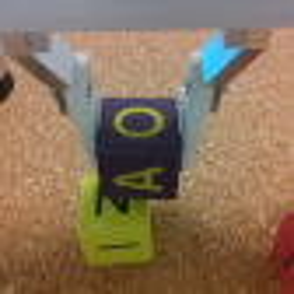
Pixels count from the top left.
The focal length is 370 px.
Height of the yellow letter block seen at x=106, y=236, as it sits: 33 millimetres
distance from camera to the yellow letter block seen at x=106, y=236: 173 millimetres
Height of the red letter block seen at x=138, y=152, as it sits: 64 millimetres
